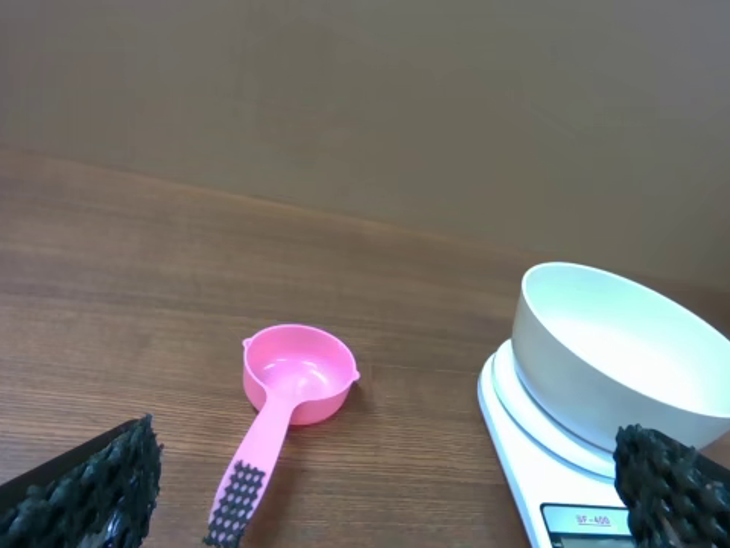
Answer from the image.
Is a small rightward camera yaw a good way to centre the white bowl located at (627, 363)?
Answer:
Yes
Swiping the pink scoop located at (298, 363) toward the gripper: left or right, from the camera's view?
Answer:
Right
